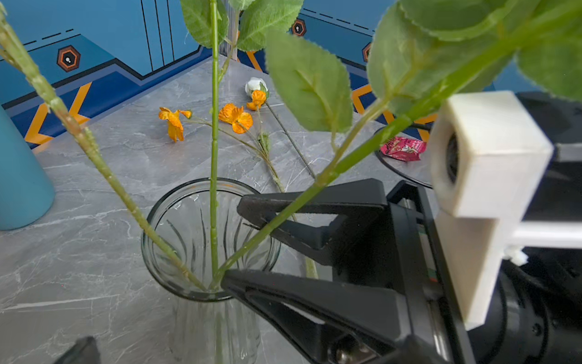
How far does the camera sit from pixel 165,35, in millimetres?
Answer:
714 millimetres
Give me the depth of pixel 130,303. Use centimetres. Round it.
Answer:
37 centimetres
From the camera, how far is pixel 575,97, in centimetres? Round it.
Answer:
9 centimetres
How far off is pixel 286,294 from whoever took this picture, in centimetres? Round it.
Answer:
14 centimetres
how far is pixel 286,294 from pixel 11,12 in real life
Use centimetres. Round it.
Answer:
60 centimetres
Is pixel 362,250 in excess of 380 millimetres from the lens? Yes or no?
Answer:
no
